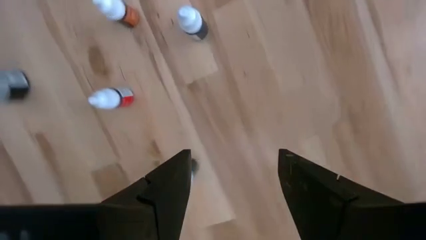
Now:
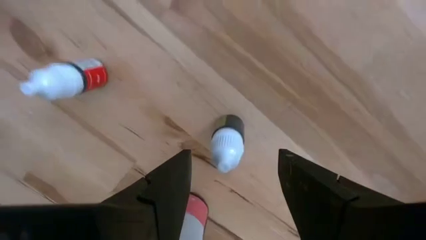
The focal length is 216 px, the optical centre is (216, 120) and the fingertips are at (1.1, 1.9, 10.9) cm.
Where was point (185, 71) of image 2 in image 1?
[179, 122]
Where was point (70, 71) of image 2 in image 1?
[114, 93]
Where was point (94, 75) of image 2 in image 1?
[126, 100]
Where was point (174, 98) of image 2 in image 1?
[165, 133]
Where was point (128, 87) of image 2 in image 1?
[141, 114]
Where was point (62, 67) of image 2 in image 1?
[111, 90]
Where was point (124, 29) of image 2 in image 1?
[156, 82]
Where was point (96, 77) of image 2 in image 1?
[126, 101]
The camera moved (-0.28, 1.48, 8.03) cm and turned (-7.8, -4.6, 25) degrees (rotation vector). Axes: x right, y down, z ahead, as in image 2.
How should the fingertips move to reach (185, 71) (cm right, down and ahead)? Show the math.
Same point in image 1: (179, 122)
Lens distortion: small
Without the rotation = (179, 122) rotated by (7.8, 4.6, -25) degrees = (194, 105)
Shift in y = 105 - 71 = 34 px
Pixels from centre = 105 - 120 = -15 px
Depth = (focal length * move down - pixels from centre * move ahead) / shift = (216 * 1.48 - (-15) * 8.03) / 34 = (319.68 - (-120.45)) / 34 = 440.13 / 34 = 12.9 cm
Right of the camera = (x - centre x) * depth / focal length = (185 - 216) * 12.9 / 216 = -1.9 cm
Down from the camera = (y - centre y) * depth / focal length = (71 - 120) * 12.9 / 216 = -2.9 cm
Offset = (right, down, depth) - fingertips = (-1.9, -2.9, 12.9) - (1.1, 1.9, 10.9) = (-3.0, -4.8, 2.0) cm
Would closing now pinch that exact spot? no
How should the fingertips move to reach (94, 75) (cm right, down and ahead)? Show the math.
Same point in image 1: (126, 100)
Lens distortion: small
Without the rotation = (126, 100) rotated by (7.8, 4.6, -25) degrees = (138, 108)
Shift in x = 138 - 94 = 44 px
Pixels from centre = 138 - 216 = -78 px
Depth = (focal length * move right - pixels from centre * move ahead) / shift = (216 * (-0.28) - (-78) * 8.03) / 44 = (-60.48 - (-626.34)) / 44 = 565.86 / 44 = 12.9 cm
Right of the camera = (x - centre x) * depth / focal length = (94 - 216) * 12.9 / 216 = -7.3 cm
Down from the camera = (y - centre y) * depth / focal length = (75 - 120) * 12.9 / 216 = -2.7 cm
Offset = (right, down, depth) - fingertips = (-7.3, -2.7, 12.9) - (1.1, 1.9, 10.9) = (-8.4, -4.6, 2.0) cm
Would closing now pinch that exact spot? no
